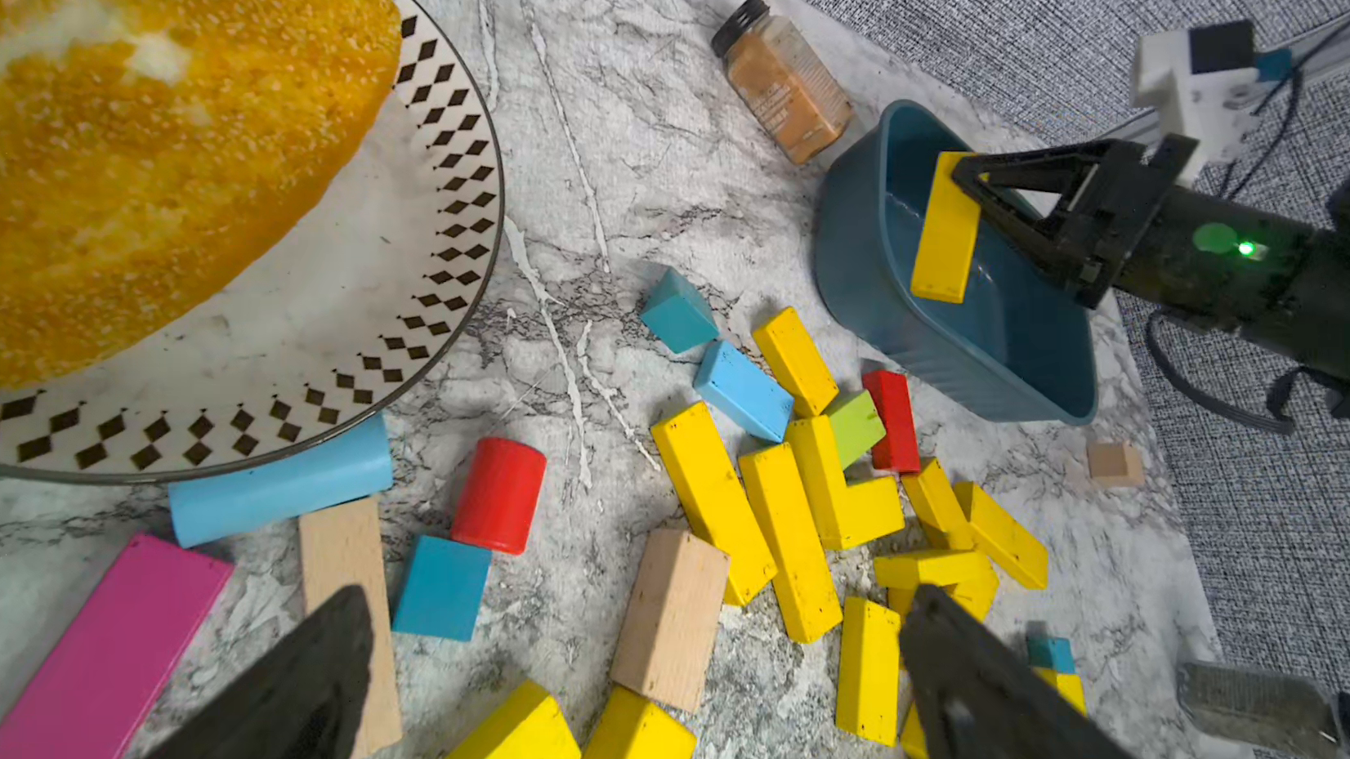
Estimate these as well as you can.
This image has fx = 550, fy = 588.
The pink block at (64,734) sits 14 cm from the camera.
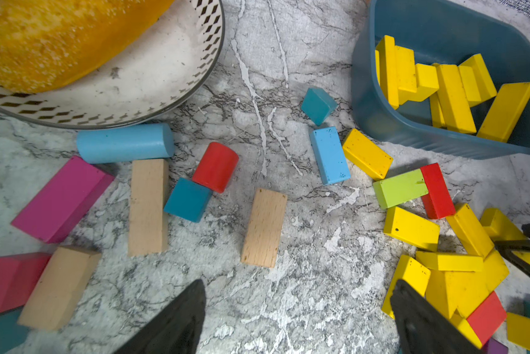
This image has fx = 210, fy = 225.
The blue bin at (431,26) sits 26 cm from the camera.
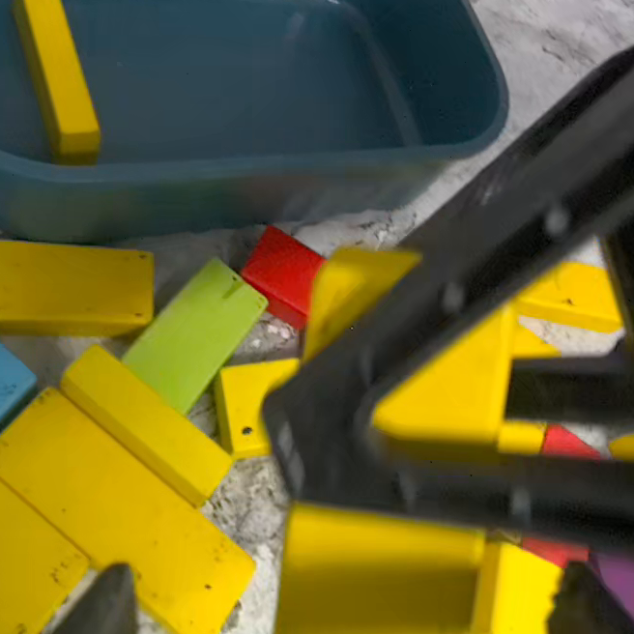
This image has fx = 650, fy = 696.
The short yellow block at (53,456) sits 20 cm from the camera.
